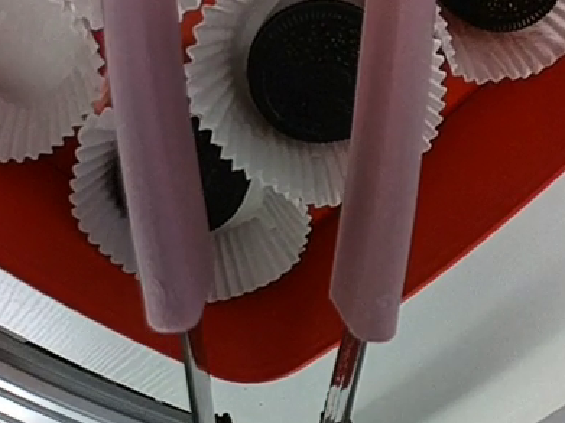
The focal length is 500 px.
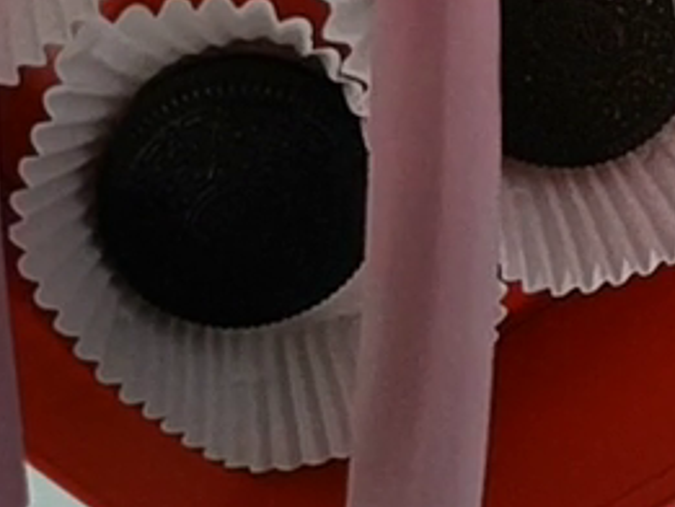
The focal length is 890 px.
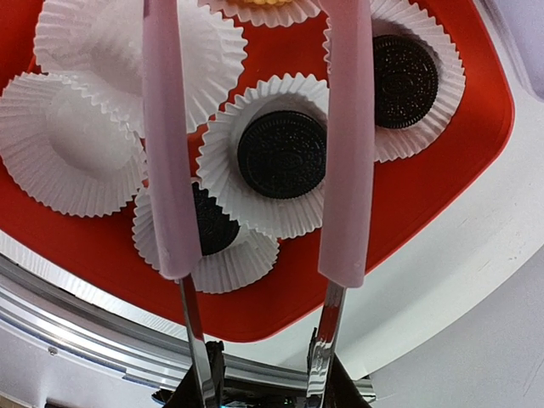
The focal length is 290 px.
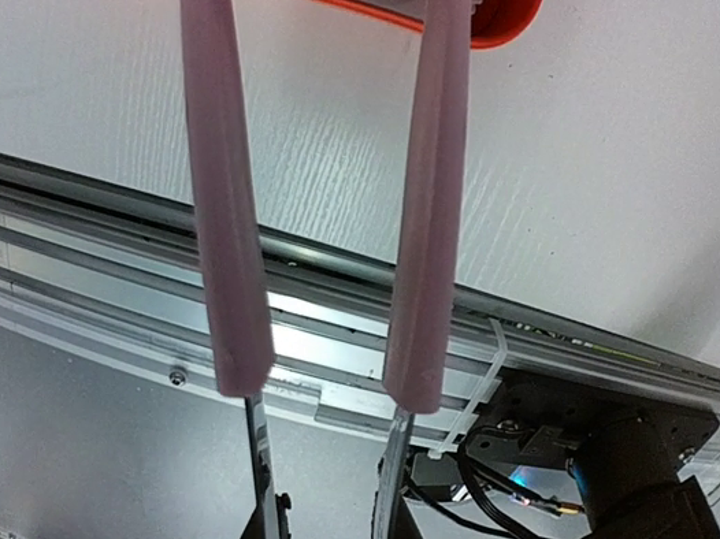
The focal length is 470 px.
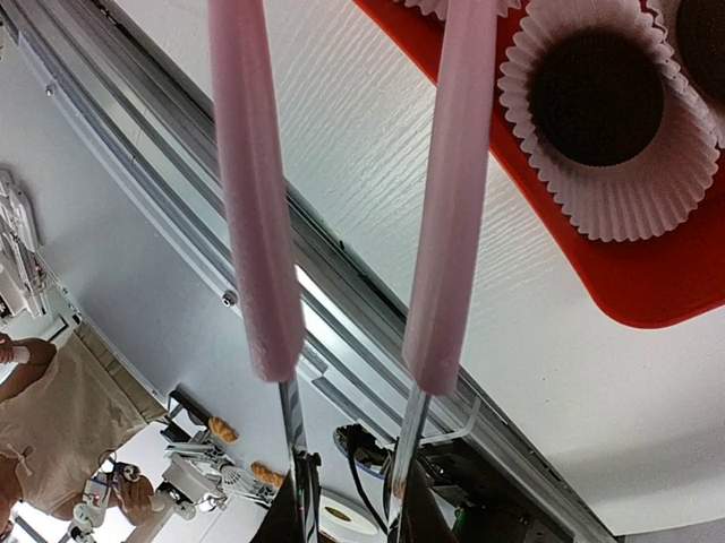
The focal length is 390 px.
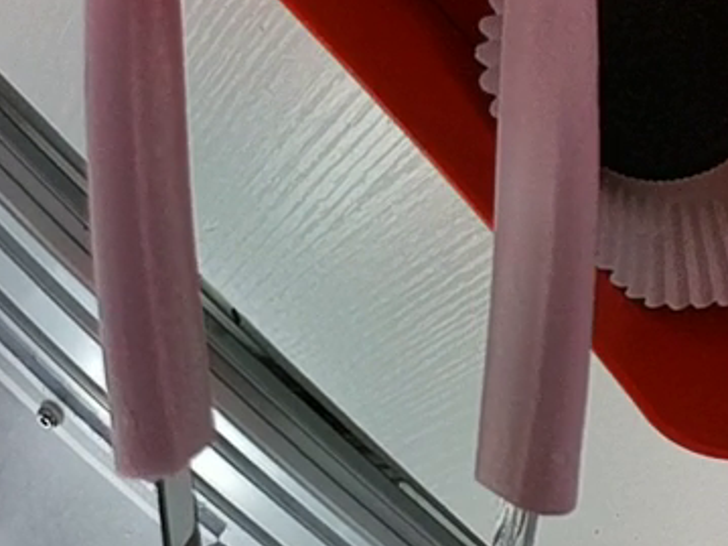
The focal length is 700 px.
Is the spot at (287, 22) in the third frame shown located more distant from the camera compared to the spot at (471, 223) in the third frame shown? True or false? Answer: False
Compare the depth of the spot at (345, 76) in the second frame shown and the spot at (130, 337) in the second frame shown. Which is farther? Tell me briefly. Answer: The spot at (130, 337) in the second frame shown lies farther out.
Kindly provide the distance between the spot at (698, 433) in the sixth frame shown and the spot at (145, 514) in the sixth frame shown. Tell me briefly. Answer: Just about 23.9 cm.
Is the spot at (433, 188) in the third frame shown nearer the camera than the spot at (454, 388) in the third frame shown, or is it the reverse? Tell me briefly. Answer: The spot at (433, 188) in the third frame shown is in front.
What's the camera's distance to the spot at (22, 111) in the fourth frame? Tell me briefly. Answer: It's 19.4 cm away.
